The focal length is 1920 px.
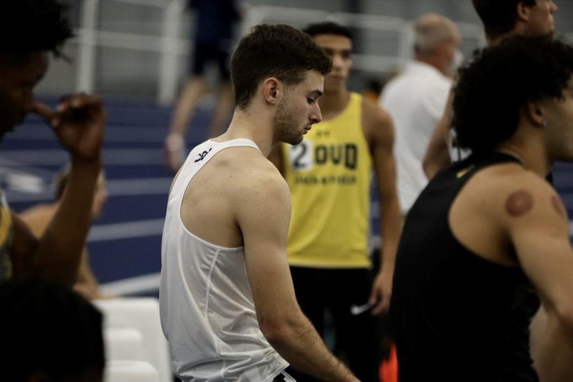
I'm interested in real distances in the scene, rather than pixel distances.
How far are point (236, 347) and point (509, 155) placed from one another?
105 centimetres

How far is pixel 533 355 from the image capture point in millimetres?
4971

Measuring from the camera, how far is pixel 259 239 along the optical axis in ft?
17.4

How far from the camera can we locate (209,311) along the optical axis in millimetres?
5542

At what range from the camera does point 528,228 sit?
4.66 metres

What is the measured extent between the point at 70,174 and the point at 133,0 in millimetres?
25469

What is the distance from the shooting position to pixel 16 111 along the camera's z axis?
4.96 meters

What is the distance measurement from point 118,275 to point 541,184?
11.3 metres

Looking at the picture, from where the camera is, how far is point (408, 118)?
1195 centimetres

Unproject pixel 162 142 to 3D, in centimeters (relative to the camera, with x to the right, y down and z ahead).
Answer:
(-168, -66, 2610)

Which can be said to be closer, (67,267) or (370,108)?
(67,267)

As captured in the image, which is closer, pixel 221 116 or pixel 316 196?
pixel 316 196

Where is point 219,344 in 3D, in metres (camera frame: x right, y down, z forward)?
(-0.19, 0.44, 5.53)

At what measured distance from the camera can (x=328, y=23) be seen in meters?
10.2

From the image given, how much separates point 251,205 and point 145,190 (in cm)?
1623

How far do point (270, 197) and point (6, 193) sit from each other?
14.3 meters

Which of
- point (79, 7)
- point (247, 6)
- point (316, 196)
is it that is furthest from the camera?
point (247, 6)

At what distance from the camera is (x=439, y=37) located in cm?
1332

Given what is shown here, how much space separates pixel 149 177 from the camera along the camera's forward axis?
73.3 feet

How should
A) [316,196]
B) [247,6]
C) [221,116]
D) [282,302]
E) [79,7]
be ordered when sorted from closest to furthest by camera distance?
[282,302], [316,196], [221,116], [79,7], [247,6]

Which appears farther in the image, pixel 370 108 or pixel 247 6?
pixel 247 6

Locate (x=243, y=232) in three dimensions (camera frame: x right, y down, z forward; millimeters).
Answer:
(-120, 115, 5367)

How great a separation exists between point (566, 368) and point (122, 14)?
101 ft
